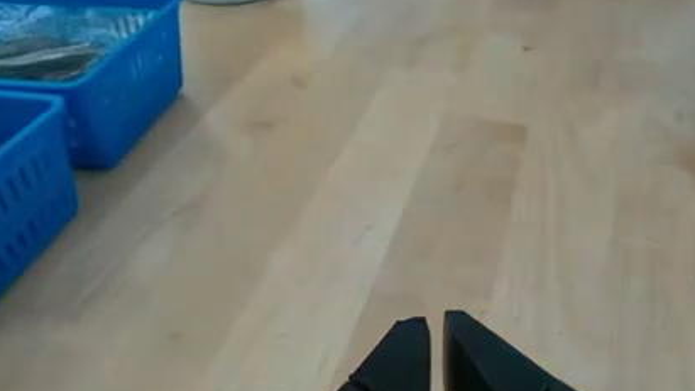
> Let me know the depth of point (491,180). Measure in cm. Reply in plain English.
Estimated at 26.7 cm.
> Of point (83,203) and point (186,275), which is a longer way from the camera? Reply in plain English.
I think point (83,203).
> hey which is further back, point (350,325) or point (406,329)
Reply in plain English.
It would be point (350,325).
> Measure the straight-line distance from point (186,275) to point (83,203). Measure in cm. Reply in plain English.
Approximately 8.3 cm.
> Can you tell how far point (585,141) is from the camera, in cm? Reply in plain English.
Looks like 28.4 cm.
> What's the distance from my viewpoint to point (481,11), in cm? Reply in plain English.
Approximately 42.4 cm.
